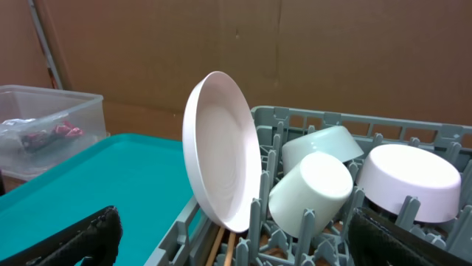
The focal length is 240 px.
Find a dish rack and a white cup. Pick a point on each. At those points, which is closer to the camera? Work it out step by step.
Dish rack: pixel (182, 250), depth ≈ 20.4 cm
White cup: pixel (315, 187), depth ≈ 22.9 cm
Comparison: 20.4 < 22.9
Closer to the camera: dish rack
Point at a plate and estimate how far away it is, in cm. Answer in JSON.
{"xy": [222, 152], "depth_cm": 30.3}
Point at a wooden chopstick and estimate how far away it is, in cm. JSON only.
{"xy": [217, 243], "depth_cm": 26.7}
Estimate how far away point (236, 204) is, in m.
0.29
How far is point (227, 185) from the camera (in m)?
0.29
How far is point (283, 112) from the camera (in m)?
0.47
